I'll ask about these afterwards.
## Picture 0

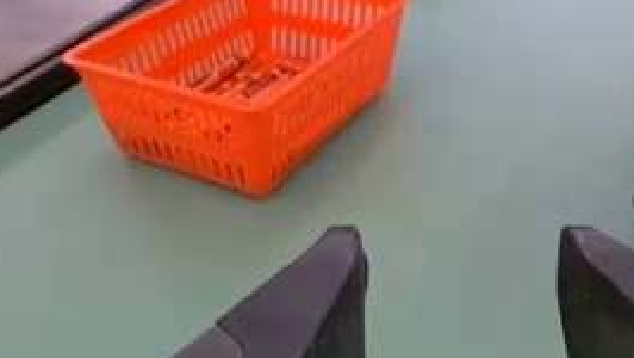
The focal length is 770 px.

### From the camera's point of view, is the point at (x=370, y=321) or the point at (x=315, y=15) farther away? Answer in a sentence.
The point at (x=315, y=15) is more distant.

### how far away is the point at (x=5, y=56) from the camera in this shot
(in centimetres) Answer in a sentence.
The depth is 219.0 cm.

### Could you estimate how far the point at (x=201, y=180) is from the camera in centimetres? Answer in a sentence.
It's roughly 40.0 cm from the lens.

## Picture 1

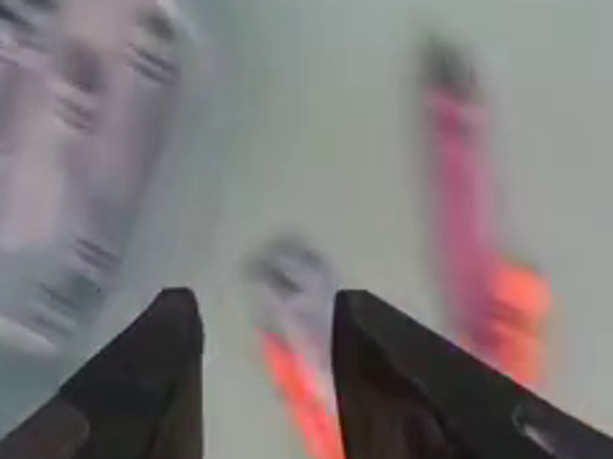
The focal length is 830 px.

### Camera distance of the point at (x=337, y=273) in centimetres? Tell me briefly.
Around 26.2 cm.

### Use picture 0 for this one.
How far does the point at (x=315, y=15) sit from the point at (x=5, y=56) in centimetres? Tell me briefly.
About 193.7 cm, straight-line.

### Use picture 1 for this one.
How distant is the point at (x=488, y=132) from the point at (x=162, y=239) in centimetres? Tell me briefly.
Somewhere around 10.3 cm.

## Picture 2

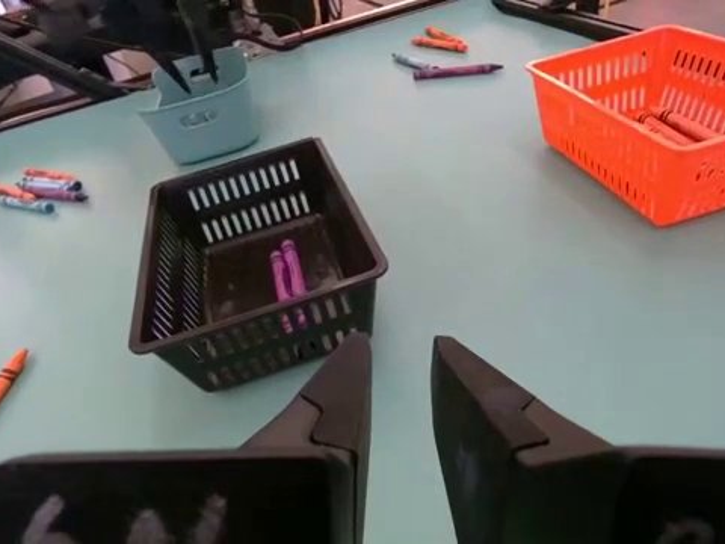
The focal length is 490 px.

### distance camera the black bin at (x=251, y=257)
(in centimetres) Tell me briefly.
Looks like 32.1 cm.

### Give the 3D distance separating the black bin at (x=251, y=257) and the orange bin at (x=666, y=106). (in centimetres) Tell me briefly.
approx 31.6 cm

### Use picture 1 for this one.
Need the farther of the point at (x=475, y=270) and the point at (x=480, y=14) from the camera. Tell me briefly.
The point at (x=475, y=270), by depth.

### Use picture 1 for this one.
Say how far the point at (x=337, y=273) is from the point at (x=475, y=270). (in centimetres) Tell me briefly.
Around 4.1 cm, point to point.

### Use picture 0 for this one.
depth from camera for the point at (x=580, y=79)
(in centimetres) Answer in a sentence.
The depth is 47.0 cm.

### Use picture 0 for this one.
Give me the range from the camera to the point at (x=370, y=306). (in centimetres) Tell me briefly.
About 32.0 cm.

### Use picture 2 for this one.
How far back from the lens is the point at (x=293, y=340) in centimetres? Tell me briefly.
22.5 cm, roughly.

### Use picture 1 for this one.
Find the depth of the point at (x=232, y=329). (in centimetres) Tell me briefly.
Estimated at 27.6 cm.

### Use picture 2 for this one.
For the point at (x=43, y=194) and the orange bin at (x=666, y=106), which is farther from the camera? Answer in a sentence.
My answer is the point at (x=43, y=194).

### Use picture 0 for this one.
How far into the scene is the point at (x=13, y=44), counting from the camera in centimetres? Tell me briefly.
Somewhere near 224.6 cm.

